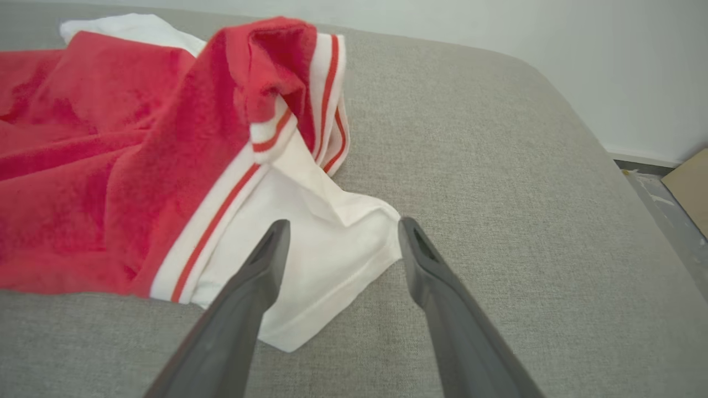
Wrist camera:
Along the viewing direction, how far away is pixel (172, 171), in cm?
It's about 12.9 centimetres away.

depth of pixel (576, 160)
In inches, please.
Around 10.2 inches.

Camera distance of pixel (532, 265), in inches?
Around 7.2 inches.

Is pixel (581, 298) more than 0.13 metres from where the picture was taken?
Yes

